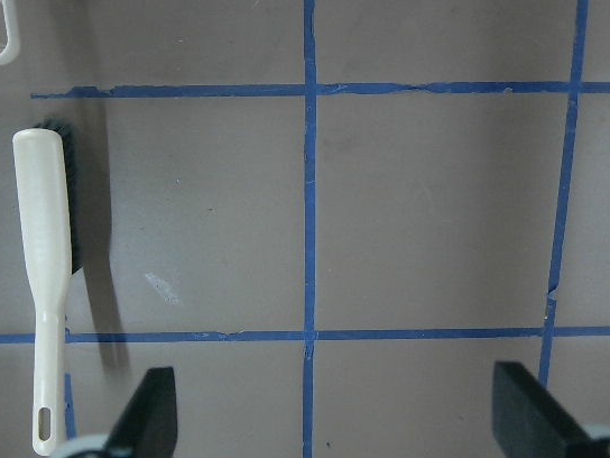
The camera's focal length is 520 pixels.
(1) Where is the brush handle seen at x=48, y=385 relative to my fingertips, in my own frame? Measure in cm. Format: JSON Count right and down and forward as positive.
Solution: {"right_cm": -22.0, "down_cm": 13.7, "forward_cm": 26.6}
